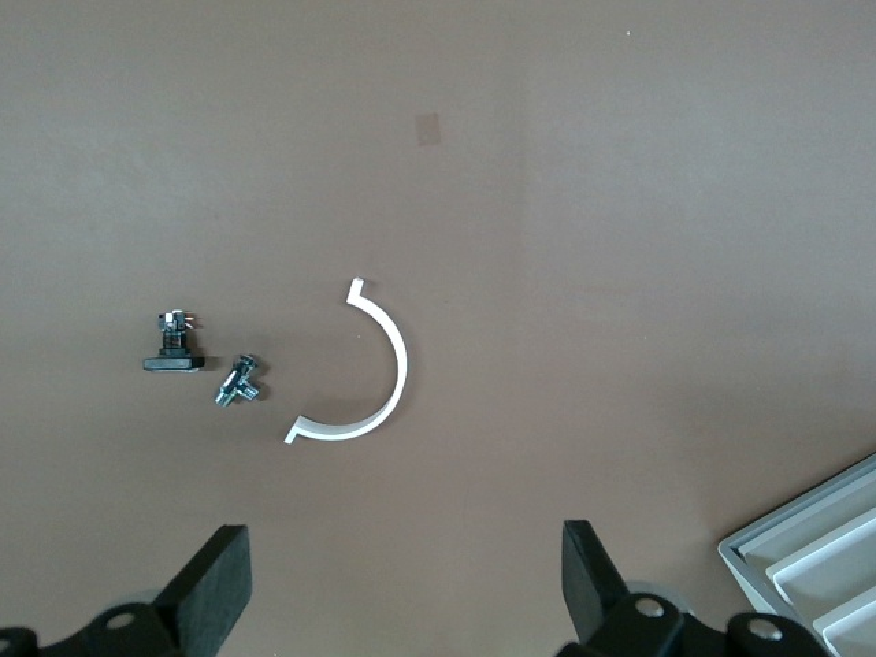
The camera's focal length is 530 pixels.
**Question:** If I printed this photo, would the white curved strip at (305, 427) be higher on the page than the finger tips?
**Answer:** Yes.

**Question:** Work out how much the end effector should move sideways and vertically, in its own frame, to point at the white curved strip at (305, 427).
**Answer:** The alignment correction needed for the white curved strip at (305, 427) in the gripper frame is 5.5 inches to the left and 3.0 inches down.

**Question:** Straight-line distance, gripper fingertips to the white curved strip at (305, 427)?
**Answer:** The fingertips are 17.2 inches from the white curved strip at (305, 427).

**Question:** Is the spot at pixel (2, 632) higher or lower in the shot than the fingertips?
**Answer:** In the shot, the spot at pixel (2, 632) appears lower than the fingertips.

